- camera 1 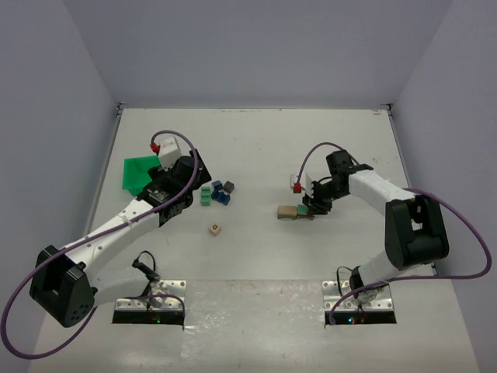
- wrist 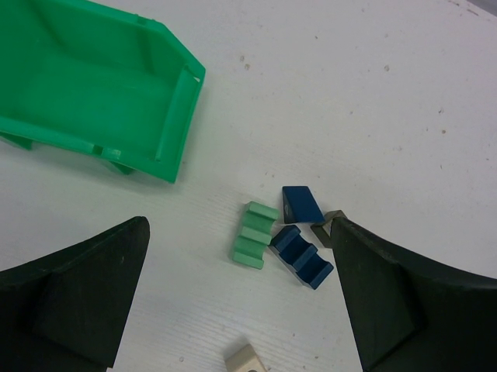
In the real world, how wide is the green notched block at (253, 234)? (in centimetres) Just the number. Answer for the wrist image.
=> 2.9
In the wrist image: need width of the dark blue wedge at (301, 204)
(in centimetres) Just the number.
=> 3.5
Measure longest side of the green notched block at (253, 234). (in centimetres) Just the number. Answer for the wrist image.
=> 5.8
